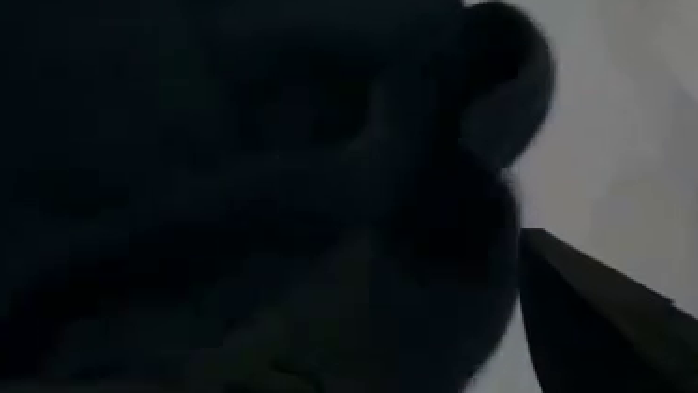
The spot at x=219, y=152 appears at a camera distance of 0.19 meters.
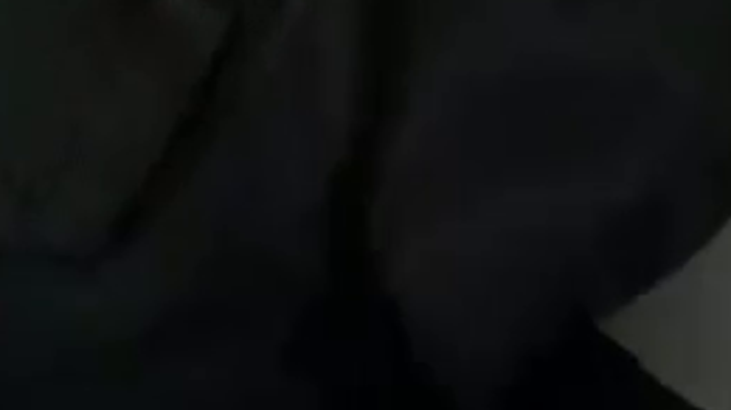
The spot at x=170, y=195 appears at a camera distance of 0.12 meters.
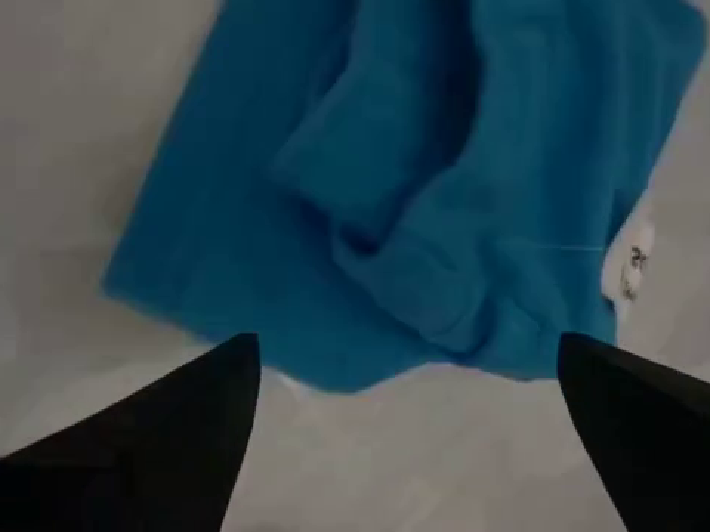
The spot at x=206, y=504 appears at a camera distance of 0.08 meters.
